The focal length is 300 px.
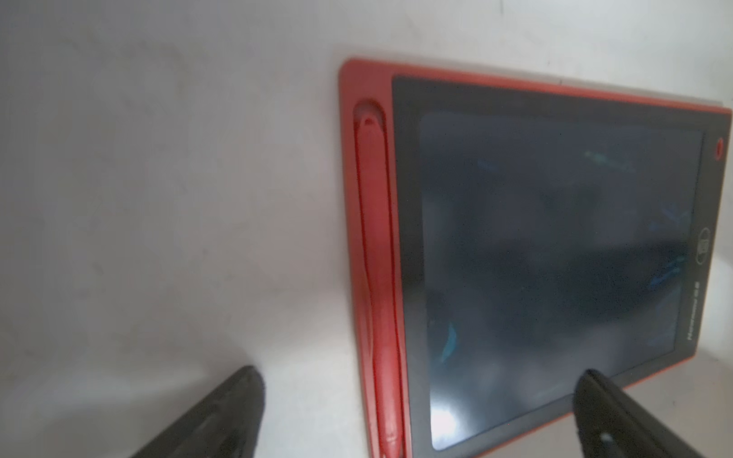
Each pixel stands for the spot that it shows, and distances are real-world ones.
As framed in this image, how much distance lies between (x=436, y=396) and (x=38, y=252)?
0.416ft

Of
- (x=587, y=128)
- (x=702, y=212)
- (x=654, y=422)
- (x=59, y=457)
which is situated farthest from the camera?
(x=702, y=212)

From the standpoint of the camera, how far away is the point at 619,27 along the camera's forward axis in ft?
0.41

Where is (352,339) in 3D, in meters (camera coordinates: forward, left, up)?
(0.109, 0.004, -0.038)

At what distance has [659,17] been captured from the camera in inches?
5.11

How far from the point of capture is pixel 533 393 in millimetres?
130

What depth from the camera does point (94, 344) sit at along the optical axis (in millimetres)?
86

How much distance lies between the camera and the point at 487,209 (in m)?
0.11

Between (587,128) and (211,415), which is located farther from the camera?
(587,128)

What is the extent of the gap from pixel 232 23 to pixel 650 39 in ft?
0.56

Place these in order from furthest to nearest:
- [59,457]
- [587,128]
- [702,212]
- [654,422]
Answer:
[702,212] > [587,128] > [59,457] > [654,422]

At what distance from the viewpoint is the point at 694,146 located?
146 mm

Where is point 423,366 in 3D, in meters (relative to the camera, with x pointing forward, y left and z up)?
(0.111, -0.022, -0.049)

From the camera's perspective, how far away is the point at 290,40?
0.09m

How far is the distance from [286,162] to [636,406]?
11.4 cm

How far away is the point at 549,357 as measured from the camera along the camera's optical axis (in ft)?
0.43

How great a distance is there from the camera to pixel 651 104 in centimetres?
13.4

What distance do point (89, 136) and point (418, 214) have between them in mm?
92

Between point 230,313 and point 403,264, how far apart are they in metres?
0.06

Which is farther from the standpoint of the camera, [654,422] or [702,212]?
[702,212]

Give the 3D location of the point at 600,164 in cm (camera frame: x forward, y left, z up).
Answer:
(12.8, -10.3, 2.6)

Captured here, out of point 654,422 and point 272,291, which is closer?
point 654,422

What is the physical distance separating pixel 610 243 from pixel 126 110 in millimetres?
187
